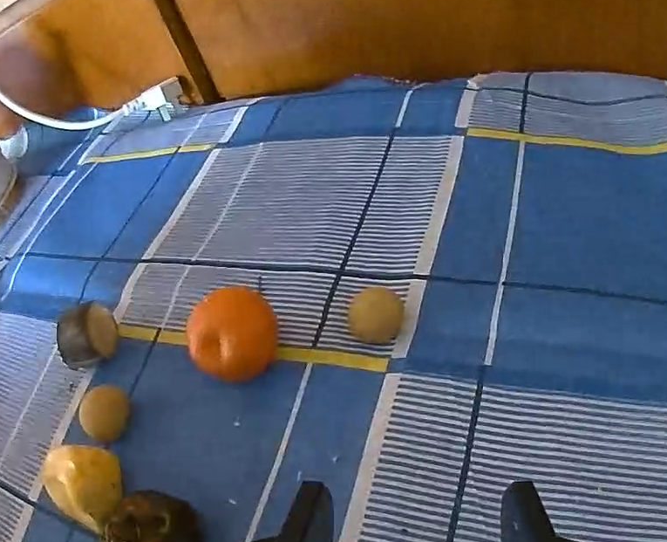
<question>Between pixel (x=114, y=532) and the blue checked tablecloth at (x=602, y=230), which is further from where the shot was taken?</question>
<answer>blue checked tablecloth at (x=602, y=230)</answer>
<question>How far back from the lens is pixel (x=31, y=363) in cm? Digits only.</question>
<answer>29.8</answer>
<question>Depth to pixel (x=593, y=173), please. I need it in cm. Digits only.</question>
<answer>26.1</answer>
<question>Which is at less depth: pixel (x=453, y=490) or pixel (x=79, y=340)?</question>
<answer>pixel (x=453, y=490)</answer>
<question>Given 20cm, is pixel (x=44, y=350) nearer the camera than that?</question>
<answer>no</answer>
